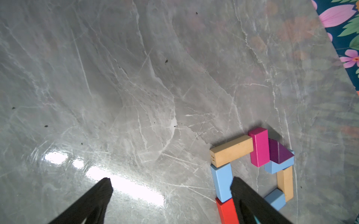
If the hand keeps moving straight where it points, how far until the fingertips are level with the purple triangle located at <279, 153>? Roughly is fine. 10 centimetres.
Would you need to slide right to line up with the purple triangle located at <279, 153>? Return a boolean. True
